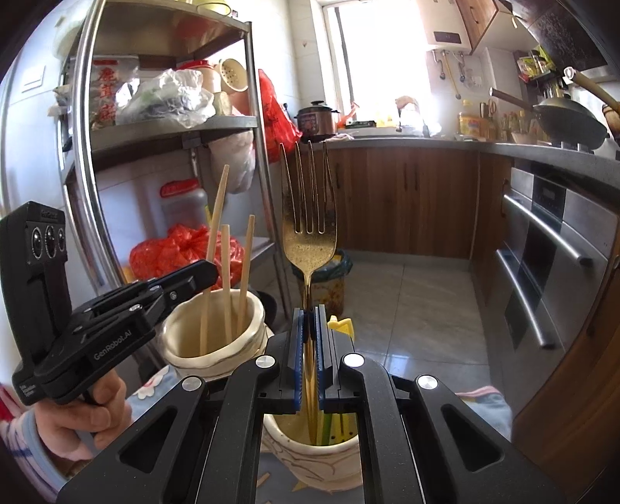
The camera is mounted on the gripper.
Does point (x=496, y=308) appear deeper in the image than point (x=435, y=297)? no
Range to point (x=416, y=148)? It's roughly 1.105 m from the lens.
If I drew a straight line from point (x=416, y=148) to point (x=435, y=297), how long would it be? It comes to 0.806 m.
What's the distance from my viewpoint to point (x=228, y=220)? Somewhere near 1.097 m.
